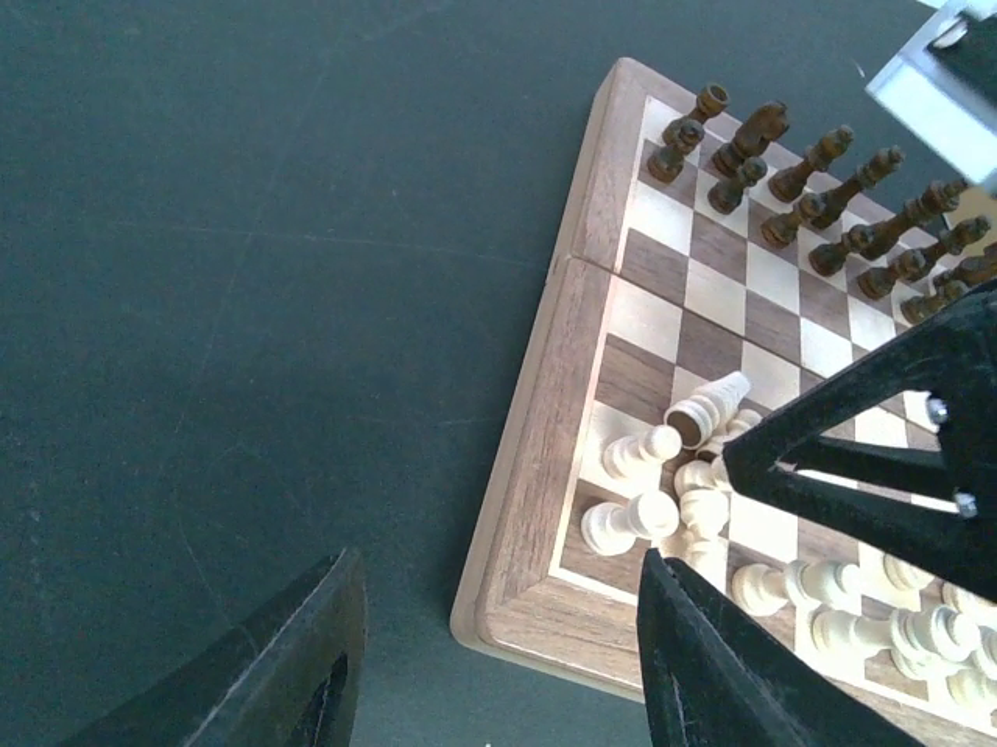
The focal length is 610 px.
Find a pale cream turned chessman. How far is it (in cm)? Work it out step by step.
Pixel: (764, 587)
Opposite edges: (794, 562), (797, 606)
Size in pixels = √((797 − 794)² + (606 − 562)²) = 44 px
Physical size ≈ 1.3 cm
Distance = focal length × physical size ÷ size in pixels = 610 × 1.3 ÷ 44 = 18.0 cm
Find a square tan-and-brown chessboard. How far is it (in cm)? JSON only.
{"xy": [670, 296], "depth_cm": 25.0}
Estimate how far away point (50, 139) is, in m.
0.205
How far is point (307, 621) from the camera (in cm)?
7.0
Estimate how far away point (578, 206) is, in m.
0.257
